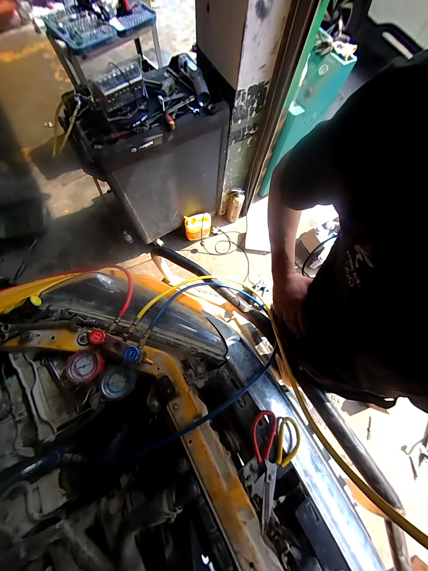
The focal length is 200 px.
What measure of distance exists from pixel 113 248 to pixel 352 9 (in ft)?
5.881

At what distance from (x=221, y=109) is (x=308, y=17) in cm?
34.7

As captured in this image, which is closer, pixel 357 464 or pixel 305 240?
pixel 357 464

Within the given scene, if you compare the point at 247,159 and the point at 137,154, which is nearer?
the point at 137,154

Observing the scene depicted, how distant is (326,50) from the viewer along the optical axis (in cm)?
72.4

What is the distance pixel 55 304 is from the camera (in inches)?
18.99

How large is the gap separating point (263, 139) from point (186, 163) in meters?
0.415

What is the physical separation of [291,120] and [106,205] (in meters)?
1.112

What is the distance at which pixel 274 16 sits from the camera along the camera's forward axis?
54.0cm

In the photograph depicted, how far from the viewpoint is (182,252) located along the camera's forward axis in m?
1.599

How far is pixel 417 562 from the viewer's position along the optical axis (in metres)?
1.110

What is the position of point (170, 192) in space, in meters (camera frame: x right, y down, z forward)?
(-0.242, -0.514, 1.117)

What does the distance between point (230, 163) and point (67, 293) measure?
1.060 meters

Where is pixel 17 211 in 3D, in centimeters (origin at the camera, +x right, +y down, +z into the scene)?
(-145.1, -54.2, 147.3)

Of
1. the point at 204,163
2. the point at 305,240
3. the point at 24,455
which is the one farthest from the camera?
the point at 305,240

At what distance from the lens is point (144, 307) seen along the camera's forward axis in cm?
53.2

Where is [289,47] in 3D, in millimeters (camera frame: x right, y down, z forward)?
(212, -667, 579)

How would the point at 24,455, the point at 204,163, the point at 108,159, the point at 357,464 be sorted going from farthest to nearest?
1. the point at 204,163
2. the point at 108,159
3. the point at 357,464
4. the point at 24,455

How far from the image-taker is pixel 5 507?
1.344 feet

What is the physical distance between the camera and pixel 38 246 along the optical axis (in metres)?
1.427

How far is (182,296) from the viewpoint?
2.197 feet

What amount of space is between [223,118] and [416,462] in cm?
214.2

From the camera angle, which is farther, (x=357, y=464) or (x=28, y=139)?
(x=28, y=139)
